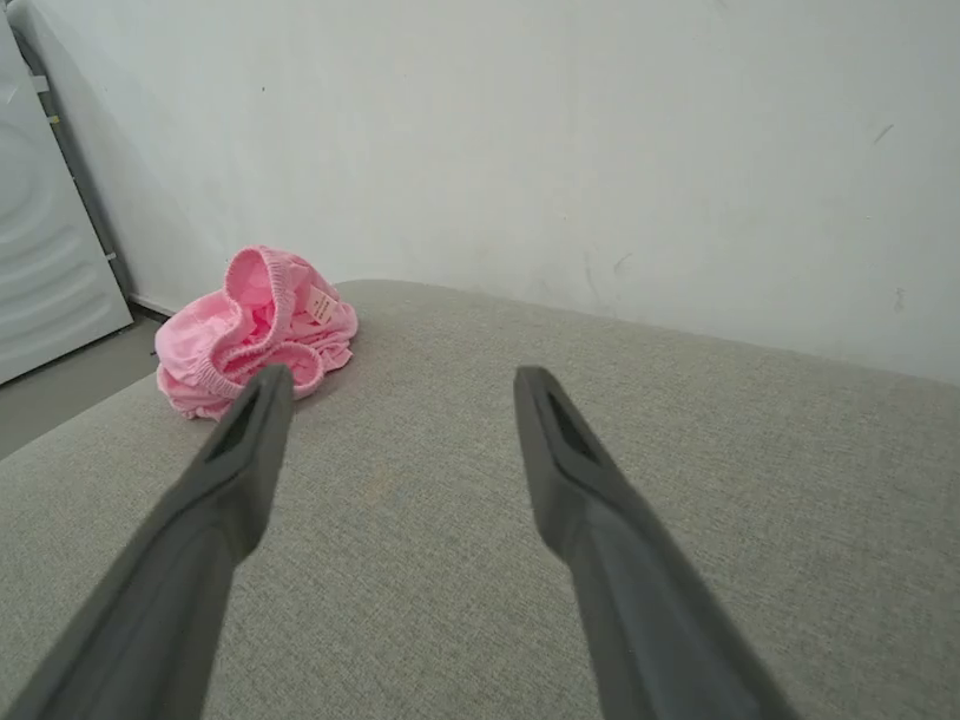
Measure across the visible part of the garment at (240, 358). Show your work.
True size ≈ 14.6 cm
Opposite edges: (183, 414), (324, 278)
Apparent size = √((324 − 183)² + (414 − 278)²) = 196 px
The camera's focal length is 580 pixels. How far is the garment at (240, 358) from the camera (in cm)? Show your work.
Depth = focal length × true size ÷ apparent size = 580 × 14.6 ÷ 196 = 43.2 cm
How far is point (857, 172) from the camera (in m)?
0.423
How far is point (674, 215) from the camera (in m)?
0.535
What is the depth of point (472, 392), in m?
0.386
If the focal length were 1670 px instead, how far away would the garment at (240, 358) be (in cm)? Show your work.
Depth = focal length × true size ÷ apparent size = 1670 × 14.6 ÷ 196 = 124.4 cm
